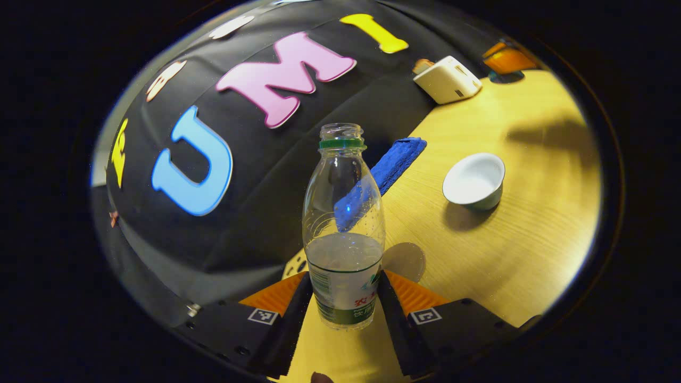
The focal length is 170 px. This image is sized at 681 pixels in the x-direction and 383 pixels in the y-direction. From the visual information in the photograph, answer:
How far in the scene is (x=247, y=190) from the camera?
17.04 inches

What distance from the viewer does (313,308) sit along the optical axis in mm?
280

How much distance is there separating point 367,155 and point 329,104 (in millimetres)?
207

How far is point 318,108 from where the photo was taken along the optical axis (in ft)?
1.351

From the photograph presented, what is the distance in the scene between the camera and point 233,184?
0.414 m

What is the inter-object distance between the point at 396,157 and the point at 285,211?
1.193 feet

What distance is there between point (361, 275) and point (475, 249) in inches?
5.73

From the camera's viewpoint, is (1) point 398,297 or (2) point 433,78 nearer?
(1) point 398,297

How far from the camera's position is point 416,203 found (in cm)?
29.7

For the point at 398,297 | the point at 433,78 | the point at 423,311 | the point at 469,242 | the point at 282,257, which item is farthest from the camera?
the point at 282,257

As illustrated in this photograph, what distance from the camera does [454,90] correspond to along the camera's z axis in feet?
1.168

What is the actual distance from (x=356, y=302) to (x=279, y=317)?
0.065 metres

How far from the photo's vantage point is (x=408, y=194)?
0.336 metres

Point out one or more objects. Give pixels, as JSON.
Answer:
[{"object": "teacup", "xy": [473, 181]}, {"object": "round brown coaster", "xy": [404, 260]}, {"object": "clear water bottle", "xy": [343, 223]}]

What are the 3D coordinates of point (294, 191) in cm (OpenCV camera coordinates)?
(-14.3, -1.0, 47.8)

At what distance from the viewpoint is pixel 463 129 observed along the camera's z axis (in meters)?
0.317

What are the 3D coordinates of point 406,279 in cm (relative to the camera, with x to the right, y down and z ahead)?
(4.9, 7.6, 11.5)

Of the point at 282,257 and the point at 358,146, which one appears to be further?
the point at 282,257
